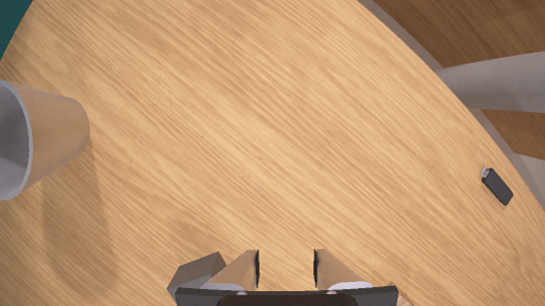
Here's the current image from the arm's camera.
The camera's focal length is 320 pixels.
Prompt: Taking 5.3 inches as the threshold, is the plug at (496, 185) beyond it from the camera?
Response: yes

Prompt: Find the distance between the cup at (9, 137) and the camera. Use inches. Digits only.
Response: 7.0

Prompt: Give the depth of the surface at (98, 300) relative to the camera. Use inches. Digits only.
Response: 9.5

Prompt: Where along the depth axis is the surface at (145, 285), counting from the camera? Use inches. Digits only.
Response: 9.3

Prompt: depth of the surface at (308, 155)
Use inches. Digits only.
Response: 8.6

Prompt: Is the surface at (222, 95) out past 20 inches from the camera?
Response: no

Prompt: What is the distance between the camera and the surface at (469, 234)? Use inches. Digits only.
Response: 9.0

